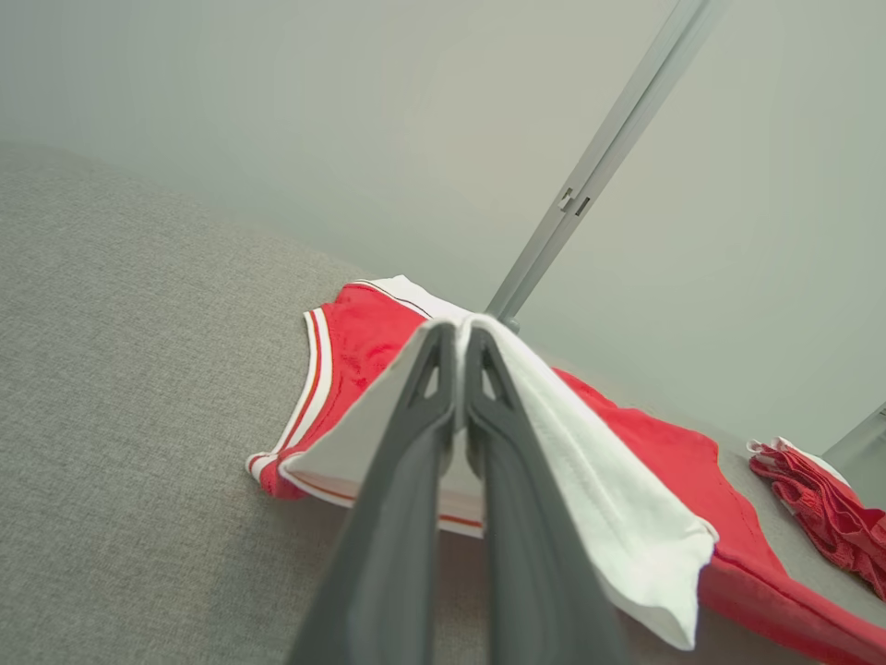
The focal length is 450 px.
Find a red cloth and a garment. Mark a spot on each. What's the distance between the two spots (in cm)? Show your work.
Red cloth: at (854, 534), depth ≈ 38.9 cm
Garment: at (361, 326), depth ≈ 34.1 cm
Difference across the image ≈ 47.3 cm
Depth difference = 38.9 − 34.1 = 4.8 cm
Total distance = √(difference across the image² + depth difference²) = √(47.3² + 4.8²) = 47.5 cm
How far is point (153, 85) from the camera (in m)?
0.609
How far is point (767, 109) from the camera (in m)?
0.680
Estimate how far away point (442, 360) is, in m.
0.090
